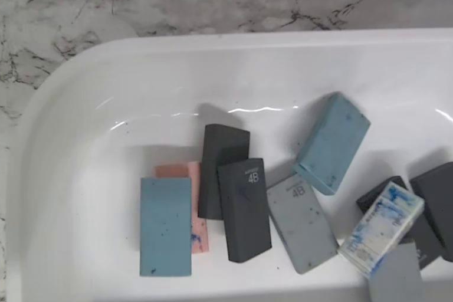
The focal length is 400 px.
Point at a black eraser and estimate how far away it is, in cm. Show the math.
Pixel: (243, 174)
Opposite edges: (222, 213), (268, 207)
Size in pixels = sqrt((268 - 222)^2 + (213 - 207)^2) = 46 px
Real size ≈ 2.3 cm
Depth = focal length * real size / size in pixels = 400 * 2.3 / 46 = 20.0 cm
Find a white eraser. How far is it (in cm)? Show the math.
Pixel: (389, 219)
Opposite edges: (354, 264), (409, 191)
Size in pixels = sqrt((409 - 354)^2 + (264 - 191)^2) = 91 px
Real size ≈ 4.3 cm
Depth = focal length * real size / size in pixels = 400 * 4.3 / 91 = 18.9 cm
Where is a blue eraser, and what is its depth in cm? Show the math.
Pixel: (330, 150)
Opposite edges: (310, 184), (354, 106)
Size in pixels = sqrt((354 - 310)^2 + (184 - 106)^2) = 90 px
Real size ≈ 4.4 cm
Depth = focal length * real size / size in pixels = 400 * 4.4 / 90 = 19.6 cm
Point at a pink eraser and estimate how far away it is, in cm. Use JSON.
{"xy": [188, 170], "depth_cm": 19.8}
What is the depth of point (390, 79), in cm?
18.8
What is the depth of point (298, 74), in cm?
17.3
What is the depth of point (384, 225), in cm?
18.8
